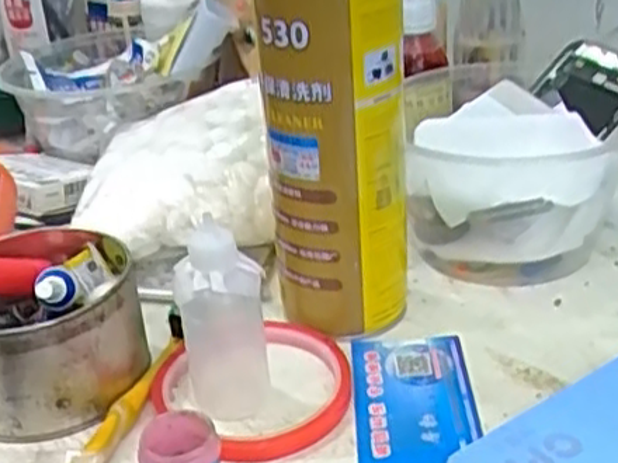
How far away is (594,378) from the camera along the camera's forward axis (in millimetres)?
355

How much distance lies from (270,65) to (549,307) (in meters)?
0.191

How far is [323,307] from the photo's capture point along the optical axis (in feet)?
1.395

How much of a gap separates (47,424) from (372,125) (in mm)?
195

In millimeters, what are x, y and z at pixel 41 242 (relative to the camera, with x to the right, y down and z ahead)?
(-137, 5, 442)

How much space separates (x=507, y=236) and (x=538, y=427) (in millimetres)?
145

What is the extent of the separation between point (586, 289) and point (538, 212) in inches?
2.13

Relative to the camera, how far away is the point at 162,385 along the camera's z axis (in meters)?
0.404

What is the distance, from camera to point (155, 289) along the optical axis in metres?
0.479

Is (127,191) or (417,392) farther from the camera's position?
(127,191)

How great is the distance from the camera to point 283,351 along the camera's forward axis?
1.396 feet

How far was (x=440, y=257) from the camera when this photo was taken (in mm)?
490

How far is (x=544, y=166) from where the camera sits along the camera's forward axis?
440 millimetres

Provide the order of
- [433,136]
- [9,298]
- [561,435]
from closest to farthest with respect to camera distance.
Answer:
1. [561,435]
2. [9,298]
3. [433,136]

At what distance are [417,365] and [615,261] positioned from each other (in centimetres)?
14.5

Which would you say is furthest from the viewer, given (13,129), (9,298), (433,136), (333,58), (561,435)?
(13,129)

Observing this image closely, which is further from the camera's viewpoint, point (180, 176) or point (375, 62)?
point (180, 176)

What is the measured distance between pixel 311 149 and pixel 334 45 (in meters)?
0.047

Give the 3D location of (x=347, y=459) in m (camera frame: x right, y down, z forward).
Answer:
(0.016, 0.094, 0.361)

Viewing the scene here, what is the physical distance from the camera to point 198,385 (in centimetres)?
40.5

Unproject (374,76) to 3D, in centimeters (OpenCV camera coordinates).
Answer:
(2.8, -6.6, 37.1)

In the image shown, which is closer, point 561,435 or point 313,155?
point 561,435

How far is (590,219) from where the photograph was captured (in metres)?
0.456
